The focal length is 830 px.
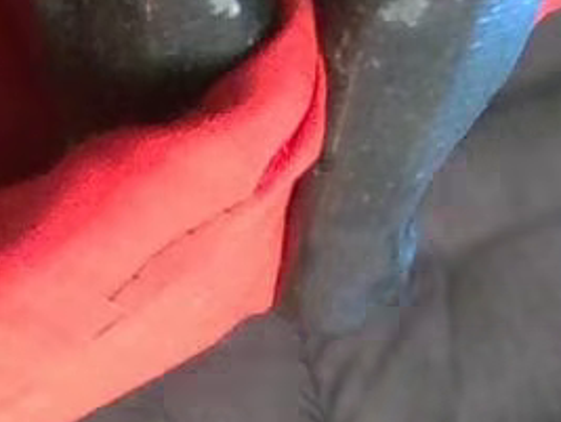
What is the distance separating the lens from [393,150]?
0.066 metres

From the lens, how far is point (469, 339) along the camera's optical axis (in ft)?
2.492

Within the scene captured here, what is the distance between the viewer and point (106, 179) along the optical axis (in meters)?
0.058

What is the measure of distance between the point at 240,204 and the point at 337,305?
2.5 cm

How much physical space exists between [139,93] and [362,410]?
0.721 metres

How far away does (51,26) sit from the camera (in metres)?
0.057

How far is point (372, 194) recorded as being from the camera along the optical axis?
6.9cm

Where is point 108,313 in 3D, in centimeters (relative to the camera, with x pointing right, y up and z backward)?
(-1.4, -0.8, -6.4)

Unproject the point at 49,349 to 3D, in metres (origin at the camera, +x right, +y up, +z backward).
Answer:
(-0.018, -0.011, -0.062)

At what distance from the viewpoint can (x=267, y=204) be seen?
65 millimetres

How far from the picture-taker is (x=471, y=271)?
77.3cm

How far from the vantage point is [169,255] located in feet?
0.206

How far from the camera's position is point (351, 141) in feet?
0.212

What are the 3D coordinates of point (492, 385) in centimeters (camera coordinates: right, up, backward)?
(18.7, -15.7, -75.4)

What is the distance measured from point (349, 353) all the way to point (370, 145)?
27.90 inches
